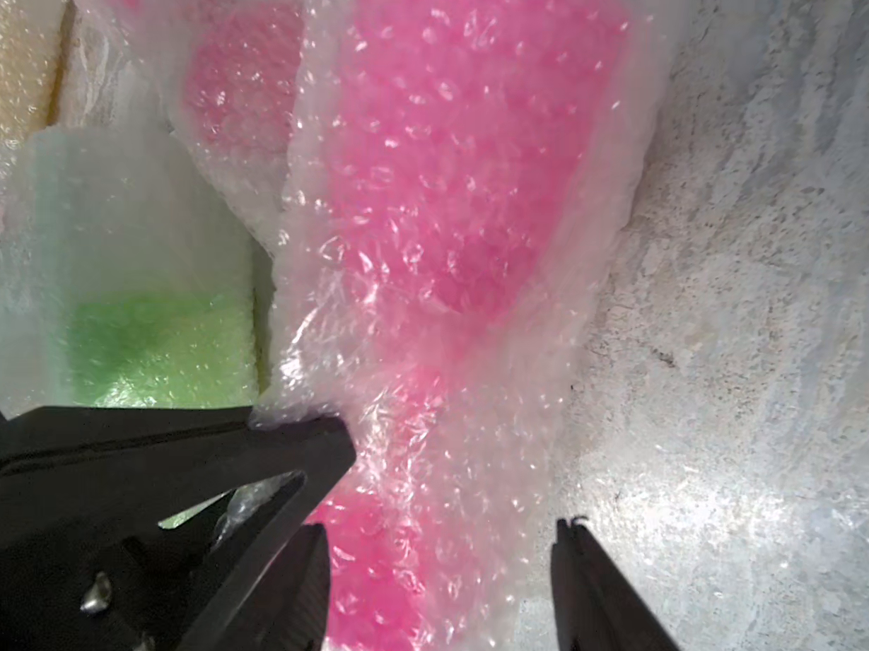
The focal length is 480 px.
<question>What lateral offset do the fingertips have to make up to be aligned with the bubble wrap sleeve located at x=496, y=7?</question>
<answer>Right: 1.3 cm</answer>
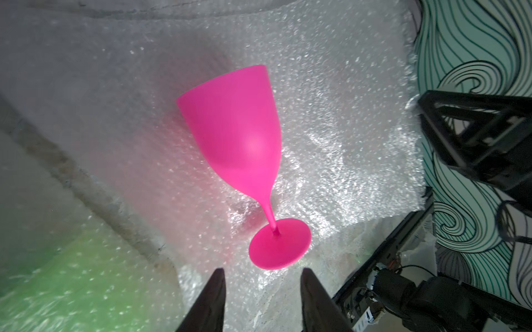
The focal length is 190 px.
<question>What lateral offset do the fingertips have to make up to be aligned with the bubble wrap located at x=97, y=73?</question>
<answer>Left: 14.2 cm</answer>
